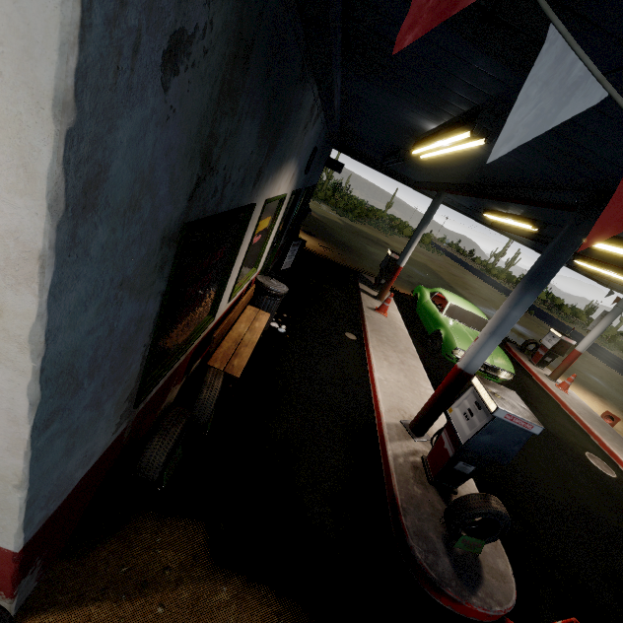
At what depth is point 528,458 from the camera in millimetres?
6494

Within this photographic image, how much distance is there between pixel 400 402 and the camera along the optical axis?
5827 millimetres

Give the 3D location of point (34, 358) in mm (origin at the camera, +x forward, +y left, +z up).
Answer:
(1166, 1029, -173)

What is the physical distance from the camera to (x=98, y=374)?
1689 mm

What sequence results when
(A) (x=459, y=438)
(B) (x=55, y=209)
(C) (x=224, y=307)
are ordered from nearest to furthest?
1. (B) (x=55, y=209)
2. (A) (x=459, y=438)
3. (C) (x=224, y=307)

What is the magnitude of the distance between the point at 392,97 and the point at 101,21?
4.16m

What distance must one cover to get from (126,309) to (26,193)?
0.83 m

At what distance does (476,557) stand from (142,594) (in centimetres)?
349

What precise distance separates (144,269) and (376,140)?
7896 millimetres

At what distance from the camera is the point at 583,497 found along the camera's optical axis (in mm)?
6126

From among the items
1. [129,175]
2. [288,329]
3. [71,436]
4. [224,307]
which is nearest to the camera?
[129,175]

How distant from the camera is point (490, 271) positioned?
191ft

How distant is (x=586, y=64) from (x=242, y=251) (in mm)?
3577

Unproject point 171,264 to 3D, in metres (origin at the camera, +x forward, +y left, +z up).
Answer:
(2.00, 0.89, 0.30)

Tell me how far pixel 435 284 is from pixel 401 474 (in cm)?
1808

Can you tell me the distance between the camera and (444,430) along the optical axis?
14.8ft

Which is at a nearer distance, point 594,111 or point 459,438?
point 594,111

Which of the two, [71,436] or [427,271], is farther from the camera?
[427,271]

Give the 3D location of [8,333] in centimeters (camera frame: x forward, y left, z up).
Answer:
(113, 109, -8)

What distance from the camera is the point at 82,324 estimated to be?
1350 mm

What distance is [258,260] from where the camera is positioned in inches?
238

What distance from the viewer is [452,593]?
10.4 ft

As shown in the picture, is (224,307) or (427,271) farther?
(427,271)
